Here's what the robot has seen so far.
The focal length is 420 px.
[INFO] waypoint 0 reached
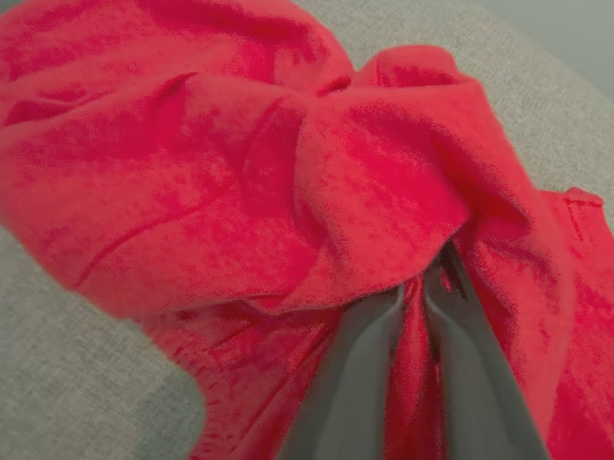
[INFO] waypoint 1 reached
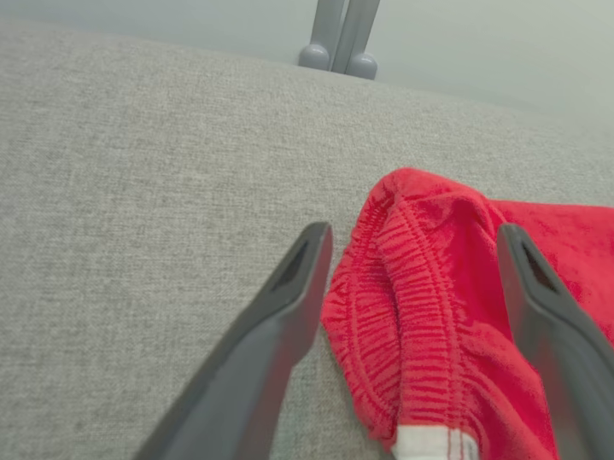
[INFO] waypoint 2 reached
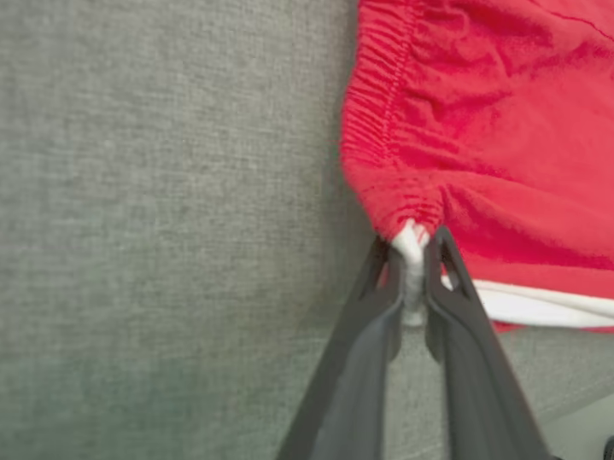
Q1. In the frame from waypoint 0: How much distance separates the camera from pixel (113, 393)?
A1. roughly 14.9 cm

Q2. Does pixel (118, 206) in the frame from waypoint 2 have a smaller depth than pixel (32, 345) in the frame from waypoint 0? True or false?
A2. true

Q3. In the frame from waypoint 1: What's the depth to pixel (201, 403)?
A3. roughly 6.7 cm

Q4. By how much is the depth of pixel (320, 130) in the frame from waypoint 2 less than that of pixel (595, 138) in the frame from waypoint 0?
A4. 9.1 cm

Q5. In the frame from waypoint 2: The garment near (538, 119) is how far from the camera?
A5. roughly 16.6 cm

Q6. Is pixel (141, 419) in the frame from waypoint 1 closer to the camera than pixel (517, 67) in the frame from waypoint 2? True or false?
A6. true

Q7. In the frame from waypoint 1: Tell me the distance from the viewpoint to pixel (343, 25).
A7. roughly 55.1 cm

